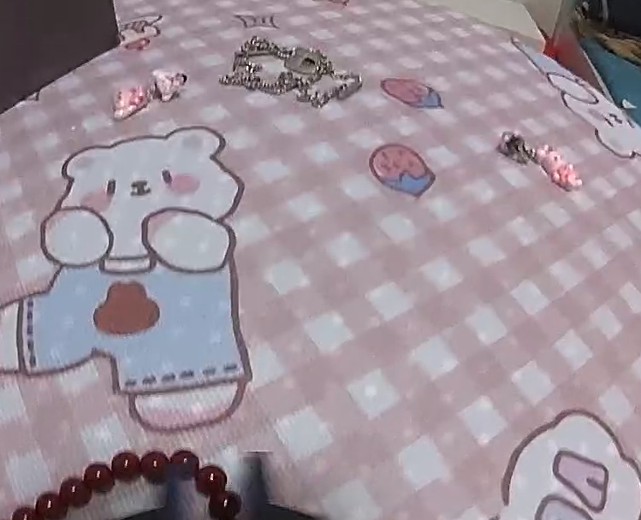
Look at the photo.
What's the range from the camera to the surface at (275, 498)? Reply in plain English.
Judging by eye, the surface at (275, 498) is 4.9 inches from the camera.
Is the camera closer to the surface at (62, 456) than to the surface at (567, 246)? Write 1 for yes and 0 for no.
1
what is the distance from camera to the surface at (519, 119) minus the distance to the surface at (69, 214)
Reply in plain English.
Along the optical axis, the surface at (519, 119) is offset behind the surface at (69, 214) by 3.1 inches.
Along the viewing direction, how far away is the surface at (33, 366)? Reply in plain English.
Seen from the camera, the surface at (33, 366) lies at a depth of 5.5 inches.
